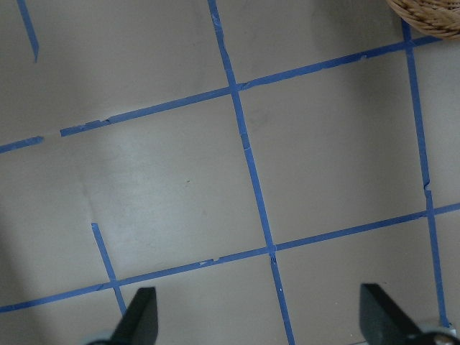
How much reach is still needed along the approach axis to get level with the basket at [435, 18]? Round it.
approximately 0.25 m
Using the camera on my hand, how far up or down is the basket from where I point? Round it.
0.21 m up
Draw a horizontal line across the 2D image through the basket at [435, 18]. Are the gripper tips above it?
no
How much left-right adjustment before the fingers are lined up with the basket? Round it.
0.22 m right
